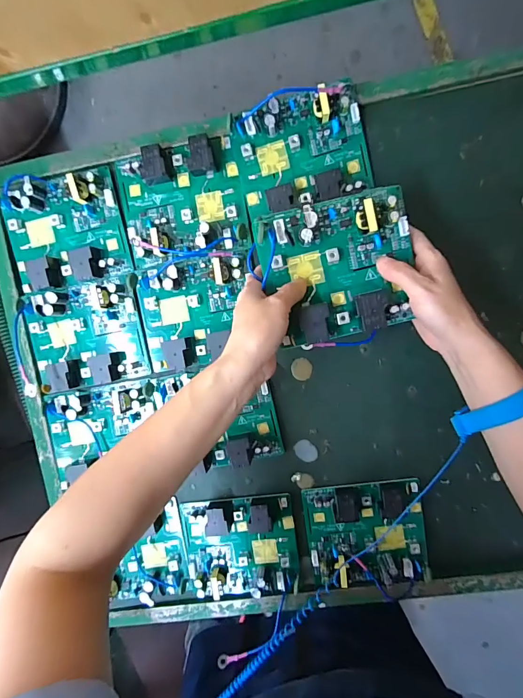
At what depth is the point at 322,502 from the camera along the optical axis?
1.350 feet

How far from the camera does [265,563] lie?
16.82 inches

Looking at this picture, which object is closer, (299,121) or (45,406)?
(299,121)

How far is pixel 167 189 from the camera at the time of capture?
16.46 inches

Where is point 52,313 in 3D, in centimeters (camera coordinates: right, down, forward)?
(-22.9, -3.7, 42.0)

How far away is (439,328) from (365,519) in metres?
0.240

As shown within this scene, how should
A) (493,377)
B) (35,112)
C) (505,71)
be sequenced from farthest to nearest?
(35,112) > (505,71) > (493,377)

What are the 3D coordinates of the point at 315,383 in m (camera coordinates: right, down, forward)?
(0.060, 0.040, 0.417)

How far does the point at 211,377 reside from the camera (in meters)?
0.276

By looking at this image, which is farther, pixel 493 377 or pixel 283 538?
pixel 283 538

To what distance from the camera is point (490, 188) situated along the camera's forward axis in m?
0.383

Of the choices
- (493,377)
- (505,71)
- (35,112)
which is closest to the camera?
(493,377)

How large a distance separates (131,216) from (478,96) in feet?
1.205

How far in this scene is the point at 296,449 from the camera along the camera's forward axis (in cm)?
42.2

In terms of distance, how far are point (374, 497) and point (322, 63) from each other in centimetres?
109.3

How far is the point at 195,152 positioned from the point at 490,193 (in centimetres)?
29.9

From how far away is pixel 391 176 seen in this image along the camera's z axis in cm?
39.8

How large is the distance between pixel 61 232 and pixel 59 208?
0.085 feet

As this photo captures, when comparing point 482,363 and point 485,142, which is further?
point 485,142

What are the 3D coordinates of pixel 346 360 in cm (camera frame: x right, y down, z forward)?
(9.3, 1.4, 41.2)

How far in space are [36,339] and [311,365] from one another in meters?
0.318

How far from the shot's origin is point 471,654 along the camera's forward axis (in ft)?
3.195

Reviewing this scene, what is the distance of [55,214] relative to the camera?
0.431m
